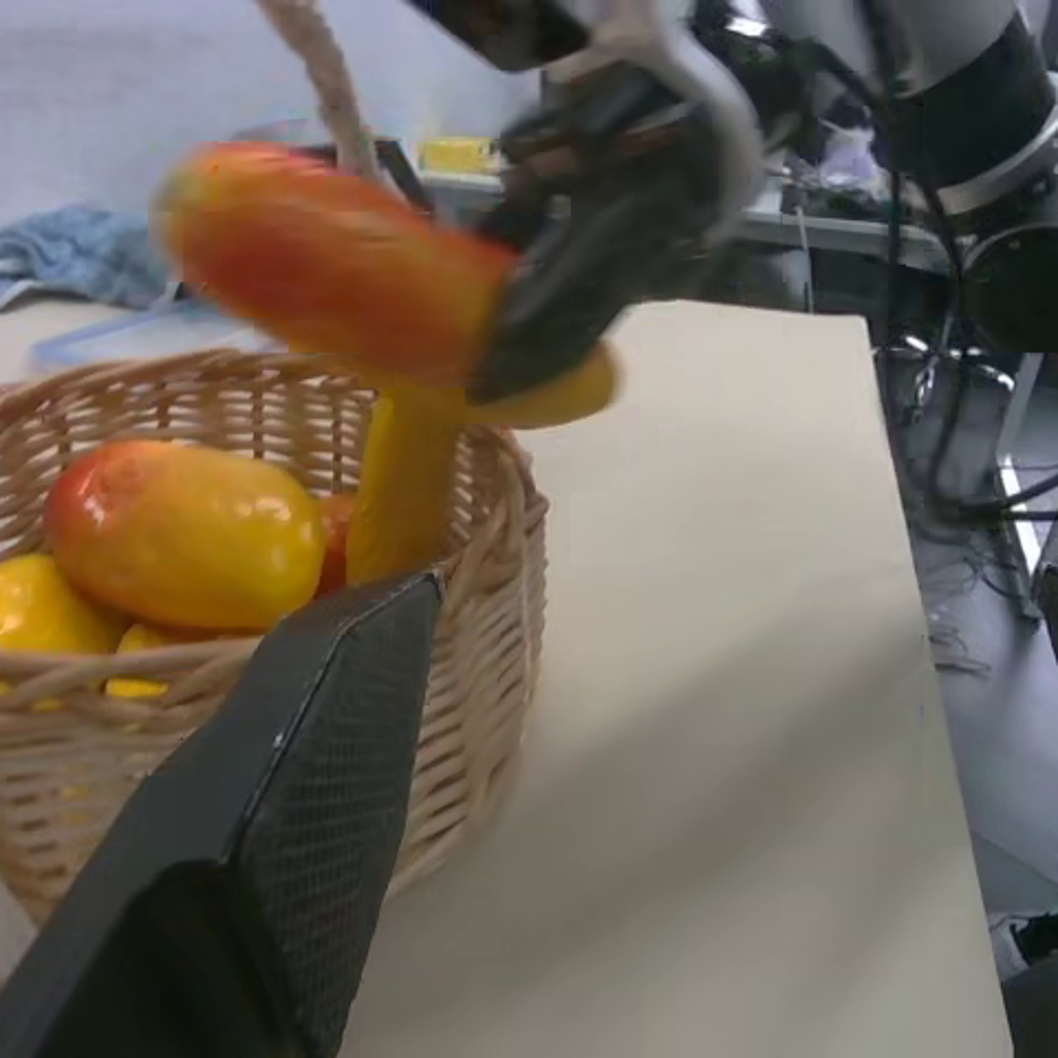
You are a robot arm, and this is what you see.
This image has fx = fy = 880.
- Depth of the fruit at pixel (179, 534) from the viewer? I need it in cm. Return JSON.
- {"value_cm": 25.5}
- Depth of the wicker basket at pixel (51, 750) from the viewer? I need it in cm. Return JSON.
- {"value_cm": 17.9}
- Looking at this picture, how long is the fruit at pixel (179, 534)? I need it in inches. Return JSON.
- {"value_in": 3.4}
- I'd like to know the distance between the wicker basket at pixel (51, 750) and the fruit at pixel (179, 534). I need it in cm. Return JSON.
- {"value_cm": 8.9}
